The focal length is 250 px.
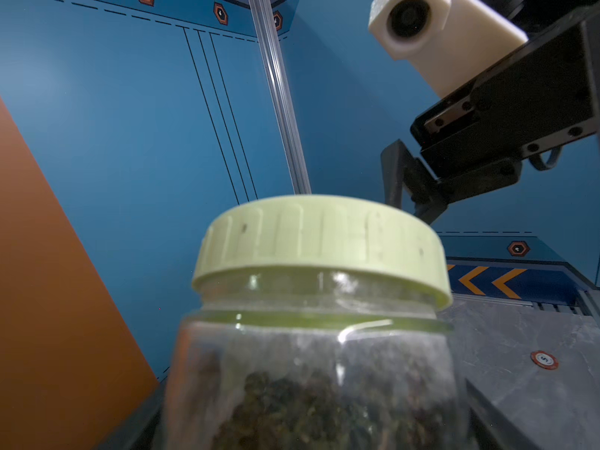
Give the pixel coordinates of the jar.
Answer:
(314, 369)

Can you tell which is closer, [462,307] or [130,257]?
[130,257]

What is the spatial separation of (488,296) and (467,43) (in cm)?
79.4

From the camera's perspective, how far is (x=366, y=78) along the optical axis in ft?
2.138

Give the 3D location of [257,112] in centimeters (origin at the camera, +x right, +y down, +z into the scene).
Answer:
(-11.9, -30.2, 72.7)

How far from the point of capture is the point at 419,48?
0.457 feet

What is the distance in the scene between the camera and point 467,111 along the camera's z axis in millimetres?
160

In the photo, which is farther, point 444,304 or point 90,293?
point 90,293

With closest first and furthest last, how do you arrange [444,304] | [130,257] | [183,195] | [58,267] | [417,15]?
1. [444,304]
2. [417,15]
3. [58,267]
4. [130,257]
5. [183,195]

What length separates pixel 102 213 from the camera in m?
0.427

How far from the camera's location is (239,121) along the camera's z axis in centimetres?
67.1

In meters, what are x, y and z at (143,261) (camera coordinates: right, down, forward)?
(-0.283, 0.061, 0.479)

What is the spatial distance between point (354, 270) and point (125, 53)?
0.586 meters

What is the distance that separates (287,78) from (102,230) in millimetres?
613

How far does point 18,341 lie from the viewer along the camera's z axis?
1.156ft

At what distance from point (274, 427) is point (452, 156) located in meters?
0.197

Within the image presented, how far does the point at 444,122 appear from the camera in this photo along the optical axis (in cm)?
17.4

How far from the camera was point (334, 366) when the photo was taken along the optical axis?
46mm
